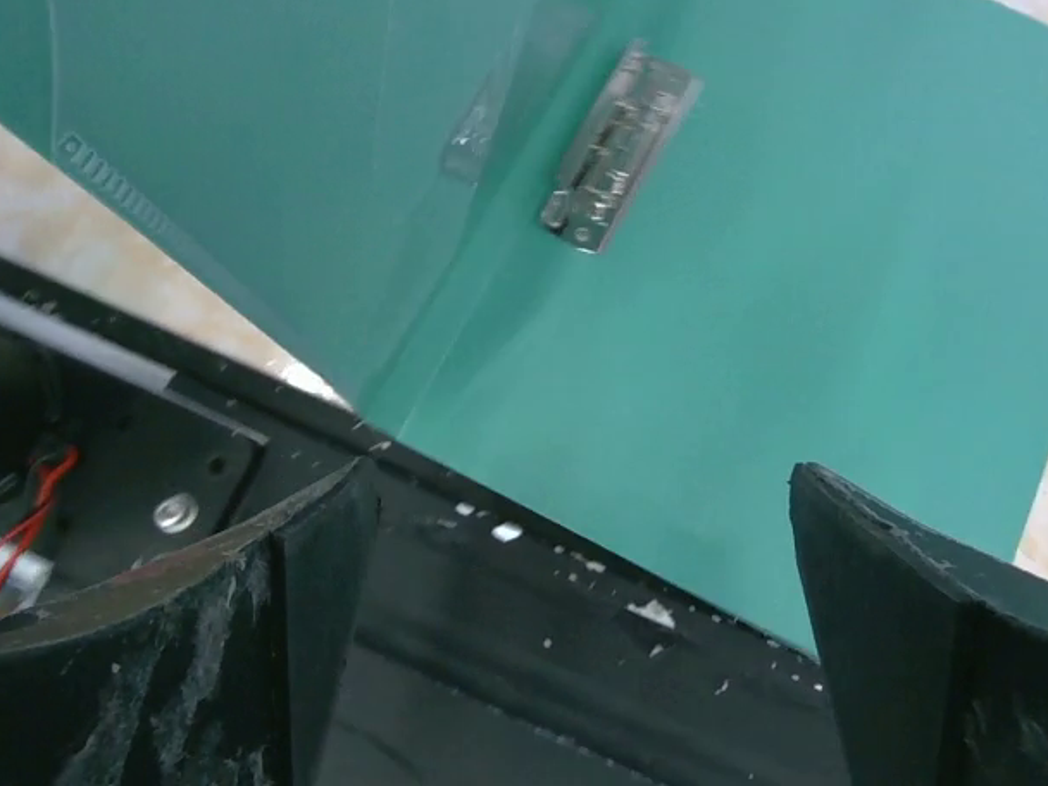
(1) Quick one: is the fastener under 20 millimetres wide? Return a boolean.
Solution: false
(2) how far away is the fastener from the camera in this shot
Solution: ~324 millimetres
